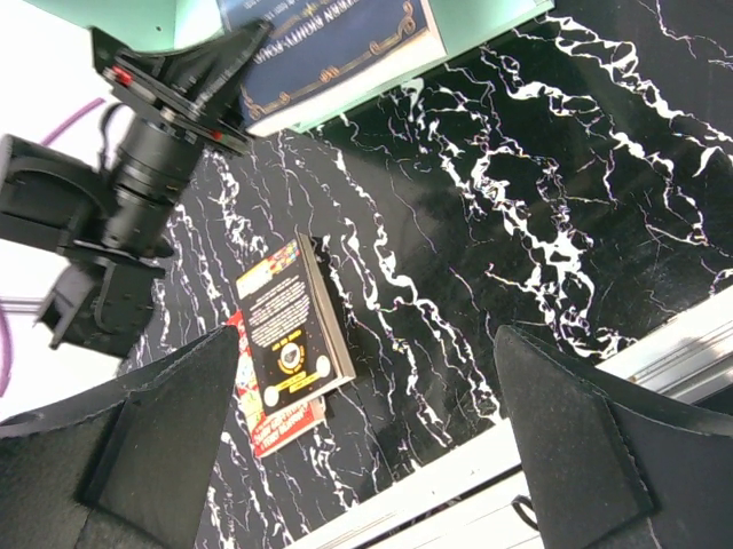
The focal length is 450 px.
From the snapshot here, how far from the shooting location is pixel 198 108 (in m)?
0.305

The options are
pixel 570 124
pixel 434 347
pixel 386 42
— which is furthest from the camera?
pixel 434 347

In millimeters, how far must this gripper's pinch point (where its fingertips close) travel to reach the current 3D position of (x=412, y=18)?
218

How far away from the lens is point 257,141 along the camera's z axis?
0.686 metres

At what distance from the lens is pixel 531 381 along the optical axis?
0.376ft

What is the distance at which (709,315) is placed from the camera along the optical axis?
31.0 centimetres

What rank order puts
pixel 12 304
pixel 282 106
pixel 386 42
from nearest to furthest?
pixel 386 42
pixel 282 106
pixel 12 304

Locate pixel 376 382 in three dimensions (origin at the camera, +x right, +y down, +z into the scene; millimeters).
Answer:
(6, 114, 494)

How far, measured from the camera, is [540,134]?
0.400m

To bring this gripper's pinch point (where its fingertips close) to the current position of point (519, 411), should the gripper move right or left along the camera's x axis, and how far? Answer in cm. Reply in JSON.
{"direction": "right", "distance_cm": 4.3}

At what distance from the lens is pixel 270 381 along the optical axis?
1.802ft

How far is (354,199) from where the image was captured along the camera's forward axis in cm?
54.1

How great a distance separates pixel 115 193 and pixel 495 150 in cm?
32.9

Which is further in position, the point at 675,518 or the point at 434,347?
the point at 434,347

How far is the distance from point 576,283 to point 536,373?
287 millimetres

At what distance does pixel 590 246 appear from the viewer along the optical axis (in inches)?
14.34

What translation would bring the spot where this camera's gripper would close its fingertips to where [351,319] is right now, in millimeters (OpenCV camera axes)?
(-22, 28, 376)

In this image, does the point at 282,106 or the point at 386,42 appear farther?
the point at 282,106

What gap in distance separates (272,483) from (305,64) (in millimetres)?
512

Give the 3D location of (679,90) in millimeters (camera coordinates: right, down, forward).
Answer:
(232, -142, 333)

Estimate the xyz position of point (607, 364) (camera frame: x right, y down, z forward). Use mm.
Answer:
(185, 66, 348)

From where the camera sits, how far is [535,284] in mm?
391

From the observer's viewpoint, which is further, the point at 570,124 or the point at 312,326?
the point at 312,326

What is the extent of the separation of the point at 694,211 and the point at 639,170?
1.96 inches

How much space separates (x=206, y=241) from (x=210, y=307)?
0.112m

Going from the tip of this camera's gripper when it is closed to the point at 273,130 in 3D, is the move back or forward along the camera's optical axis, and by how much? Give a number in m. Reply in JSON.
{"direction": "forward", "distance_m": 0.180}

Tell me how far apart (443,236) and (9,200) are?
35.2 centimetres
